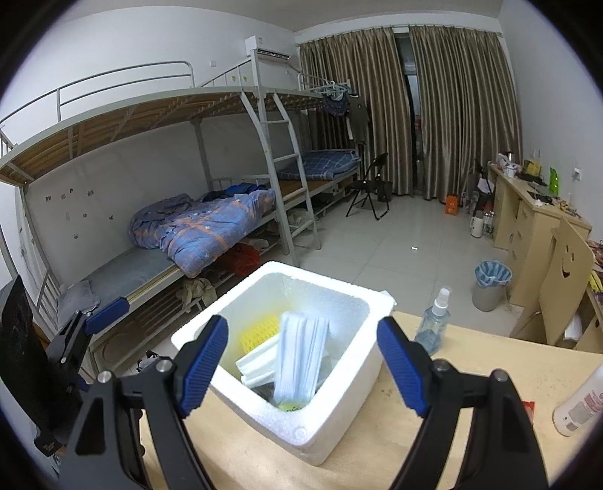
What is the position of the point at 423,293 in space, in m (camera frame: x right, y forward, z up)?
(0.846, 1.435, -0.251)

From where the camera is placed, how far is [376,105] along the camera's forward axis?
2680 millimetres

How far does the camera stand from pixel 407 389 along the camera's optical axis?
0.075m

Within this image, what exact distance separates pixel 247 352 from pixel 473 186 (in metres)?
3.047

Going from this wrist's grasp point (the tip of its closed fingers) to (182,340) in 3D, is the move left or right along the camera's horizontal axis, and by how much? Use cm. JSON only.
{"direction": "left", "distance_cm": 12.2}

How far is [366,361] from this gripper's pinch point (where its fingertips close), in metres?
0.089

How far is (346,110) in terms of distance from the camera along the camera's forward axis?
2.276 metres

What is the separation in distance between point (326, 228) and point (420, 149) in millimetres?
1967

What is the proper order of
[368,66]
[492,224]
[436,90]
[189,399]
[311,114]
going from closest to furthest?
[189,399]
[492,224]
[436,90]
[368,66]
[311,114]

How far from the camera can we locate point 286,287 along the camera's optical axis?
30.2 centimetres

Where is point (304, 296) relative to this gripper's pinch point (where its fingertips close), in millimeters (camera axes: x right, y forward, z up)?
(3, 158, -13)

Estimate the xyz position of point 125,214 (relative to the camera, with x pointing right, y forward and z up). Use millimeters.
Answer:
(-1567, 1598, 375)

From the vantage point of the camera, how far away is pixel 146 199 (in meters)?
1.748

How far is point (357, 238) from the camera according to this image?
2.246 metres

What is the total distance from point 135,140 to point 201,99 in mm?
820

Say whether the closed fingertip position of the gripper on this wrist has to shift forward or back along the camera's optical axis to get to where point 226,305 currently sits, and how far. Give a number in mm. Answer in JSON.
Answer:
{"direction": "forward", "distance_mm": 121}

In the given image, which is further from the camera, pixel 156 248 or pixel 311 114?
pixel 311 114

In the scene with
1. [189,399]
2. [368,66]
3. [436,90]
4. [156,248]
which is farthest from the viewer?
[368,66]

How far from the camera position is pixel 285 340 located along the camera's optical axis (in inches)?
8.56

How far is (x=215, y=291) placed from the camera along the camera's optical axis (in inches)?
62.81

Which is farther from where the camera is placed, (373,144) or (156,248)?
(373,144)

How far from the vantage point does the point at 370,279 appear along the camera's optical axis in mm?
1657

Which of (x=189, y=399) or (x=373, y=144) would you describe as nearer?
(x=189, y=399)

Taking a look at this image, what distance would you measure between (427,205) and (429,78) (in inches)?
72.39

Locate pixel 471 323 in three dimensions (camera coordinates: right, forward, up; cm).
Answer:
(105.9, 111.3, -41.6)

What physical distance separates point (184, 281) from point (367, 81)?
132.90 inches

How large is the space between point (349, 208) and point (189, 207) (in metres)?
1.980
